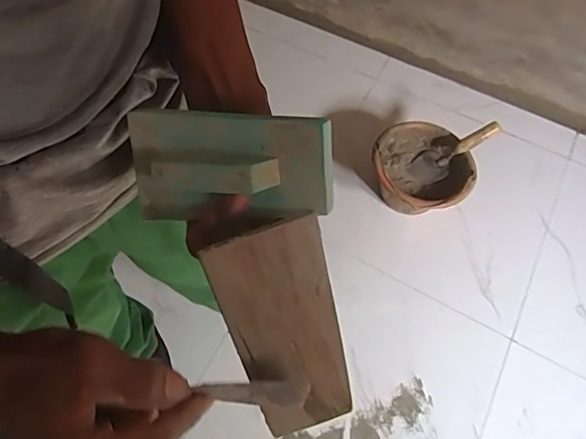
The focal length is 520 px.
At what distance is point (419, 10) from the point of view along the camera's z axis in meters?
1.612

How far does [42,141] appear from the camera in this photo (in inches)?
12.85

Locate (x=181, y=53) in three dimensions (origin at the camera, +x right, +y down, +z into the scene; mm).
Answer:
(-88, -130, 383)

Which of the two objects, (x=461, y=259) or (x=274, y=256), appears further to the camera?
(x=461, y=259)

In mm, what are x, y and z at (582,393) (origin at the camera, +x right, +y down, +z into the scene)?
(718, 432, 1486)

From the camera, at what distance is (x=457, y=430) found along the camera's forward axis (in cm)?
136.9

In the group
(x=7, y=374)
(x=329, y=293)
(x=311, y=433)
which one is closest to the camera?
(x=7, y=374)

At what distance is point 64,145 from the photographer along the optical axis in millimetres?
367

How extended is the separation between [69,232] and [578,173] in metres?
1.680

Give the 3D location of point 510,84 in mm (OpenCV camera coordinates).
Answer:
(678, -438, 1714)

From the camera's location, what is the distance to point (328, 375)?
0.383 meters

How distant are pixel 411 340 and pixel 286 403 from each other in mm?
1126

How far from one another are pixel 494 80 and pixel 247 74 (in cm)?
153.0

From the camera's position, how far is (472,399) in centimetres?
141.1

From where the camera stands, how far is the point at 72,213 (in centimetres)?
41.8

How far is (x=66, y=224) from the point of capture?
42.6cm

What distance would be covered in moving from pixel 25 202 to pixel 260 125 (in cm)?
19.2

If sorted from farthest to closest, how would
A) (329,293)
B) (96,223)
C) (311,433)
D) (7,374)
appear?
(311,433) > (96,223) > (329,293) > (7,374)

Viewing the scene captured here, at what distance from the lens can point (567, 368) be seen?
1.543m

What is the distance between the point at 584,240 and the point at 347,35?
948 millimetres

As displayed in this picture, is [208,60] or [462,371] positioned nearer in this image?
[208,60]

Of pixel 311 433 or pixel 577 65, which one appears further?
pixel 577 65

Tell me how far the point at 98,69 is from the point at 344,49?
154.4 centimetres
